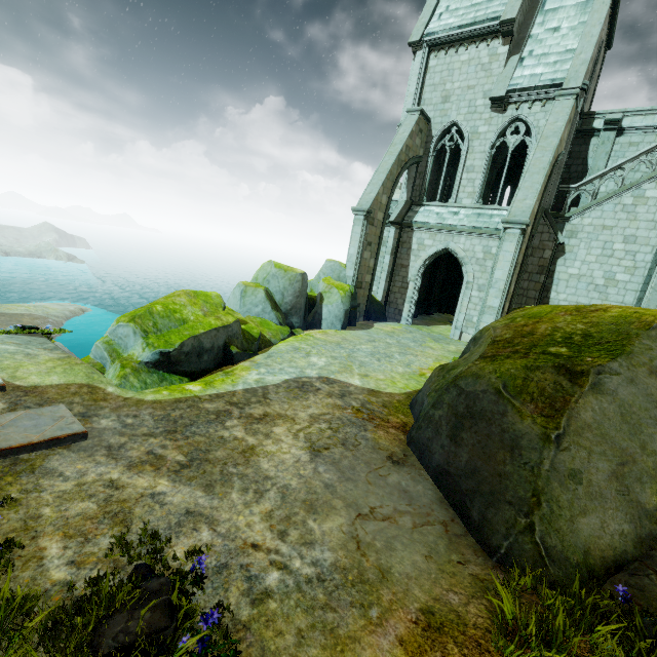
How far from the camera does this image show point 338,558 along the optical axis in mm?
3777

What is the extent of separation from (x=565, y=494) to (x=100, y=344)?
934 cm

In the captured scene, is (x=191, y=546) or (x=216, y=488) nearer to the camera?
(x=191, y=546)

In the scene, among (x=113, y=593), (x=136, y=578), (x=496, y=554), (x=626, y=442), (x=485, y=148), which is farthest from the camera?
(x=485, y=148)

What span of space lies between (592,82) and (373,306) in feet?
62.5

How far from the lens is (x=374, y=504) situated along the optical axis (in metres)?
4.73

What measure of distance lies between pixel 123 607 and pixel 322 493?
104 inches

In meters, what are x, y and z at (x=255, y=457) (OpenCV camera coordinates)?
(-1.19, 2.08, 5.31)

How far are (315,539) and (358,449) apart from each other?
2201 millimetres

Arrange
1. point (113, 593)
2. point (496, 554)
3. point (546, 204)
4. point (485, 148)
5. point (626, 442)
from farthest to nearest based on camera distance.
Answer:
point (485, 148)
point (546, 204)
point (626, 442)
point (496, 554)
point (113, 593)

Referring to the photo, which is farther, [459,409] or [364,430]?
[364,430]

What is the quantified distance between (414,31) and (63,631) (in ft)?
84.5

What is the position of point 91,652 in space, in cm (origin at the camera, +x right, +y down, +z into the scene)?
(-171, 233, 237)

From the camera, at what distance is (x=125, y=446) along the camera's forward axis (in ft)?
16.4

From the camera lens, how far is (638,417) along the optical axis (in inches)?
193

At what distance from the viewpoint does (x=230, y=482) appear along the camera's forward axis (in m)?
4.66

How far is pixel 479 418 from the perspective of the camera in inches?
213

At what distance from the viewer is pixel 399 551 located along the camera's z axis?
401 cm

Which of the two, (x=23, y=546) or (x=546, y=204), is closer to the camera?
(x=23, y=546)

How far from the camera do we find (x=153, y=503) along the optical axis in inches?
160

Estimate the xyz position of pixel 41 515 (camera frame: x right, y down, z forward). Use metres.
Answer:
(-3.09, 2.02, 3.54)

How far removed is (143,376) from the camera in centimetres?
729

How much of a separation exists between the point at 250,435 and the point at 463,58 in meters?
21.9
